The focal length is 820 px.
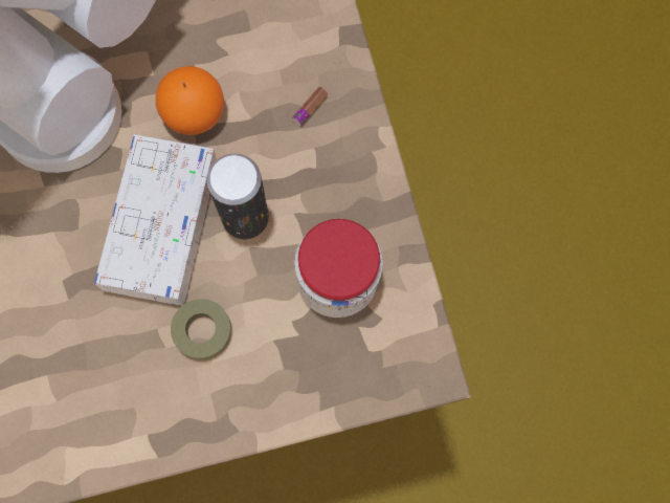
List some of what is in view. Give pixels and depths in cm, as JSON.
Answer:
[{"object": "can", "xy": [239, 195], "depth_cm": 78.7}, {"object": "box", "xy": [156, 221], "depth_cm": 87.5}, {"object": "jar", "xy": [338, 267], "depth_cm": 81.1}, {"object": "battery", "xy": [309, 106], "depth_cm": 94.2}]

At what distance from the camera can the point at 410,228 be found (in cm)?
92.2

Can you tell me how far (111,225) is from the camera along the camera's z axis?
873 mm

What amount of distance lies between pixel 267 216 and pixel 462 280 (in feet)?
2.497

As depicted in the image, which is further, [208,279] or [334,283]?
[208,279]

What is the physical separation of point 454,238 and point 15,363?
942 mm

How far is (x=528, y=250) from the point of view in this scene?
1601mm

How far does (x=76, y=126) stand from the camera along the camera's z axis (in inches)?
34.31

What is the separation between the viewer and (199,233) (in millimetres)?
905

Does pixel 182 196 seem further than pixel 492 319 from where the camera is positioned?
No

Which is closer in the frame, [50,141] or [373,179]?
[50,141]

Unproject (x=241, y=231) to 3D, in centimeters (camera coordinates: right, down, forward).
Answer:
(-10.1, -2.2, 87.8)

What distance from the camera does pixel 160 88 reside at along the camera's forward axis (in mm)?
894

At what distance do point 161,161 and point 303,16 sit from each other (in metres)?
0.258

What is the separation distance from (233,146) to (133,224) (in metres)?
0.152

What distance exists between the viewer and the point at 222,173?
79.2cm

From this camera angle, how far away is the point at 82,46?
97.1cm

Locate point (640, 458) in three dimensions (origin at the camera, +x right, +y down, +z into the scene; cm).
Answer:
(56.3, 38.1, 150.5)
